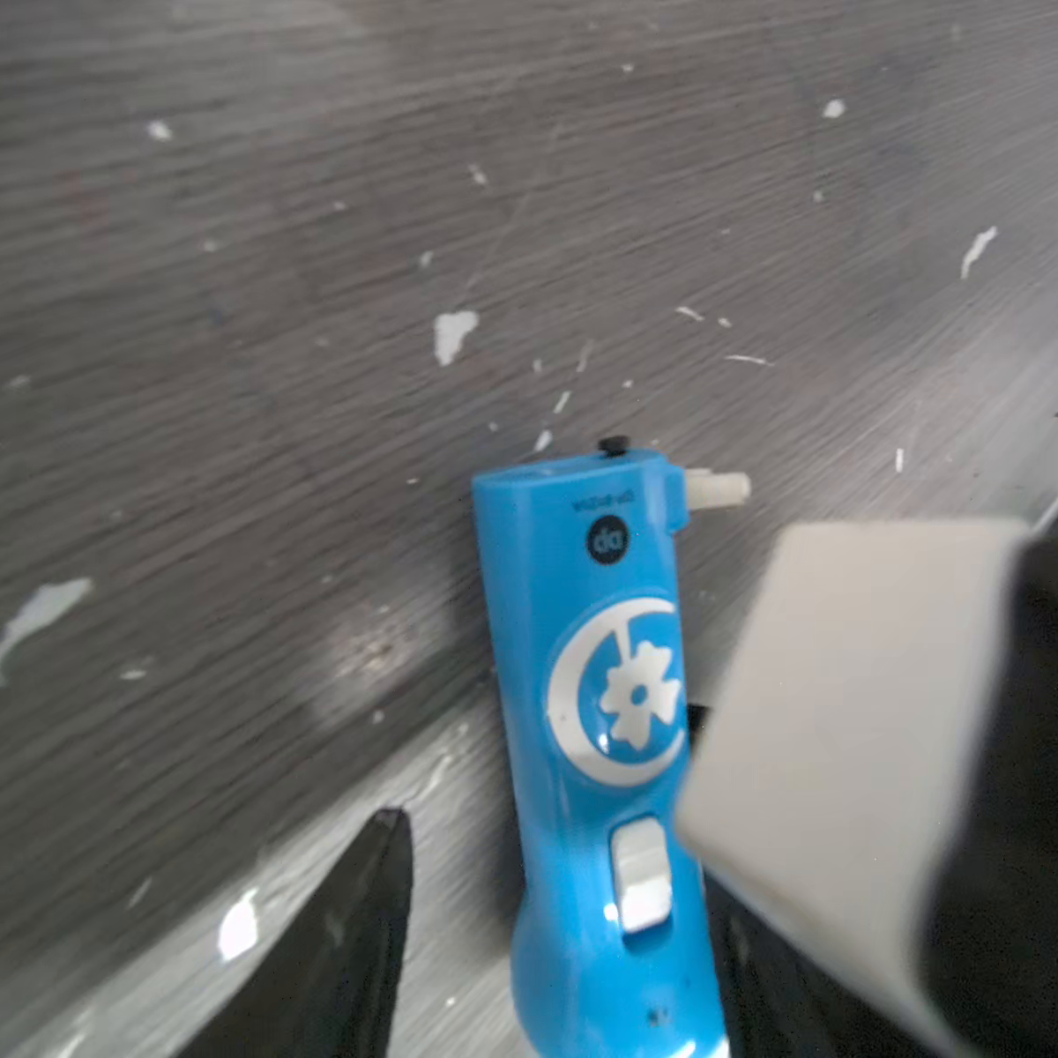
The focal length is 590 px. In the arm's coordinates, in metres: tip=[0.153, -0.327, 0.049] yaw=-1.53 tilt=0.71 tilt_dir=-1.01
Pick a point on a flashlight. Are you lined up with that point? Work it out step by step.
Flashlight: at (591, 734)
Going straight down, the gripper lands at: (538, 832)
Gap right in the picture ≈ 0.007 m
Gap up in the picture ≈ 0.016 m
Picture right, in the arm's axes = (cos(yaw), sin(yaw)) = (cos(-1.53), sin(-1.53)) = (0.041, -0.999)
Picture up, in the arm's axes = (-sin(yaw), cos(yaw)) = (0.999, 0.041)
Move = gap right · picture right + gap up · picture up = 0.007 · (0.041, -0.999) + 0.016 · (0.999, 0.041) = (0.016, -0.006) m
Target = tip + move = (0.153, -0.327) + (0.016, -0.006) = (0.169, -0.333) m
Distance to move = √(0.016² + (-0.006)²) = 0.017 m
Lined up (within 0.02 m)? 0.017 < 0.02, so yes
